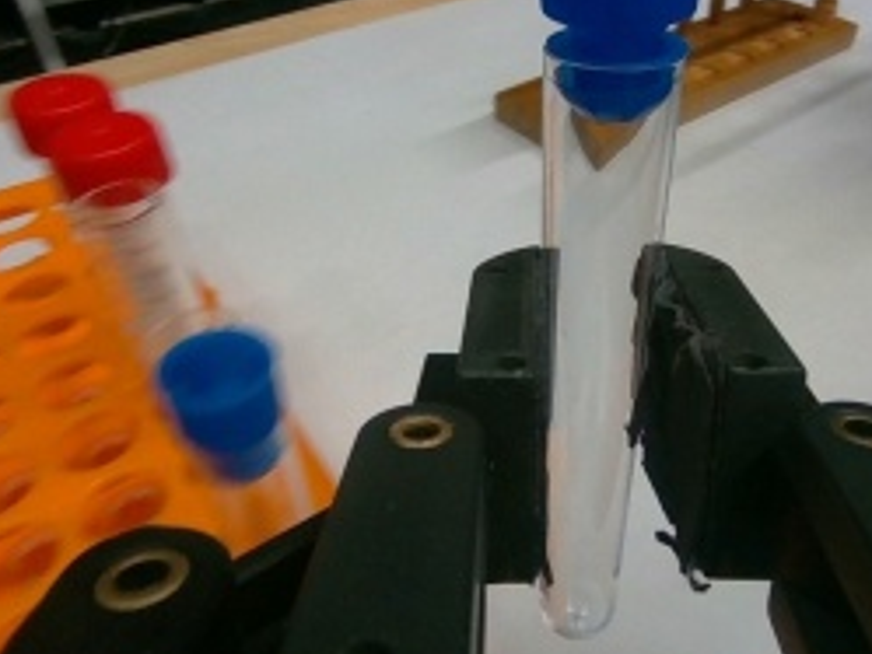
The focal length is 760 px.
Input: The blue cap located at (218, 382) — how long is it?
A. 1 centimeter
B. 2 centimeters
Output: B. 2 centimeters
Input: Guess how far the blue cap located at (218, 382) is from the lens.
A. 7 centimeters
B. 11 centimeters
Output: B. 11 centimeters
